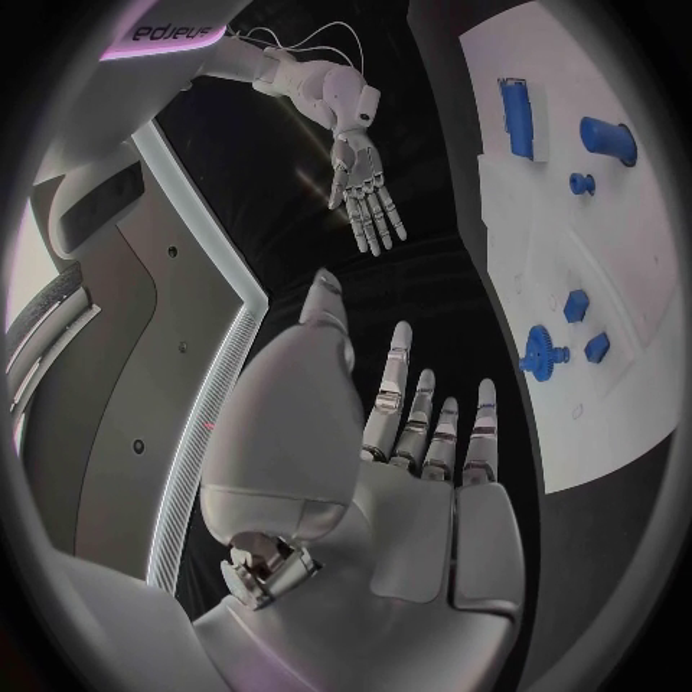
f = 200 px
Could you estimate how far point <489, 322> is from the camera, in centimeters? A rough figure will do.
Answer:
65 centimeters or so.
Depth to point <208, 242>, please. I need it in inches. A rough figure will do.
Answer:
Looks like 48 inches.
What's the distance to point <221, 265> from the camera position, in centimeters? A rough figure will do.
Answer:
I'd say 134 centimeters.
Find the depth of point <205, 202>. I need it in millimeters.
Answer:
About 1110 millimeters from the camera.
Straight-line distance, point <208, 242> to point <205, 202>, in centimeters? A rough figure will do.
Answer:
That's roughly 26 centimeters.
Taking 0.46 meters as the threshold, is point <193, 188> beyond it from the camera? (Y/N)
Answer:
Y
